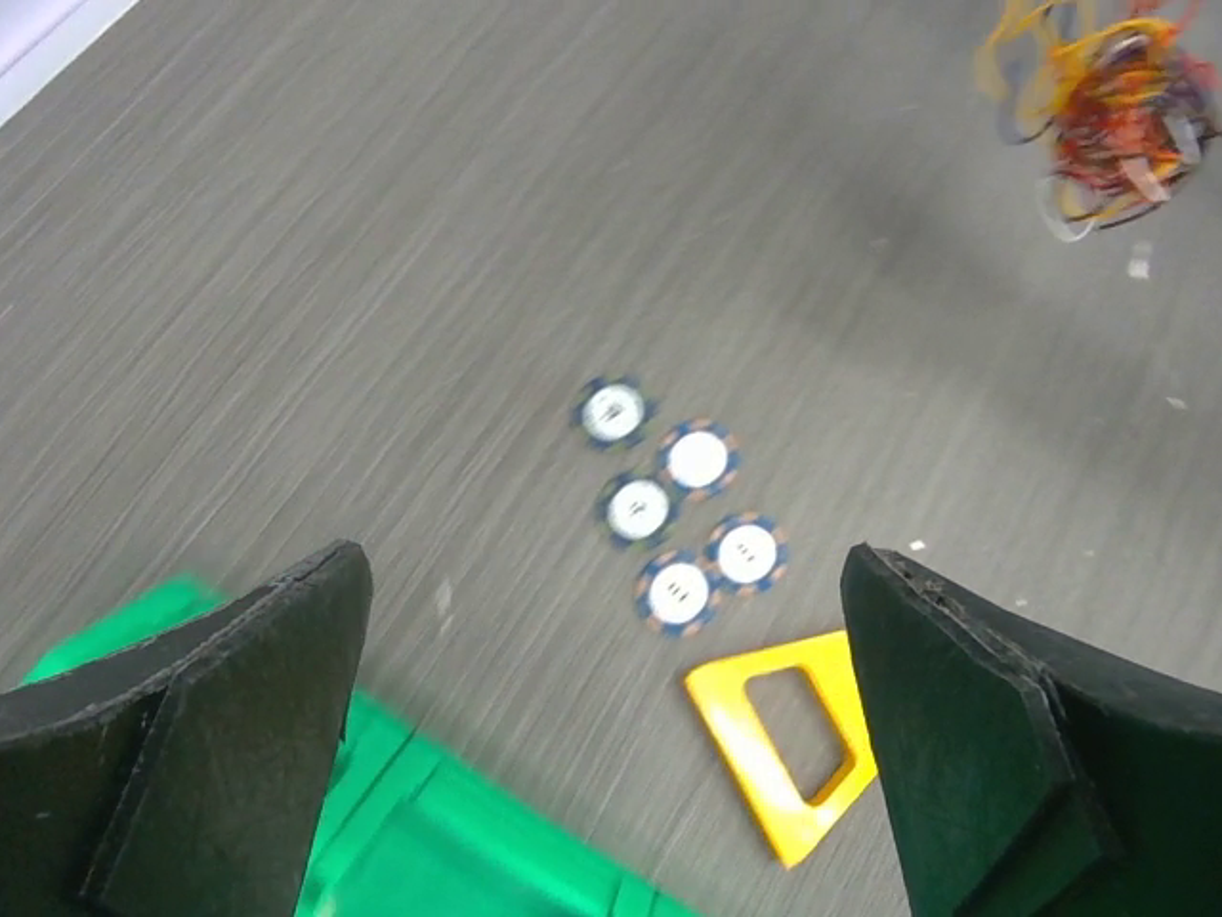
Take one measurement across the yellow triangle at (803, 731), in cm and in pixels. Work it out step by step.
True size ≈ 8.0 cm
Edge pixels: (760, 651), (845, 809)
Size in pixels = √((845 − 760)² + (809 − 651)²) = 179 px
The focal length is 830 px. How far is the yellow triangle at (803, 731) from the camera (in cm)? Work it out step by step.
Distance = focal length × true size / size in pixels = 830 × 8.0 / 179 = 37.1 cm
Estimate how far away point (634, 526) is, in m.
0.409
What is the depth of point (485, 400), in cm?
41.7
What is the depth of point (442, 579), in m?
0.392
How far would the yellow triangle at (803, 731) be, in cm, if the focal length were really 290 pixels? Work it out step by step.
Distance = focal length × true size / size in pixels = 290 × 8.0 / 179 = 13.0 cm
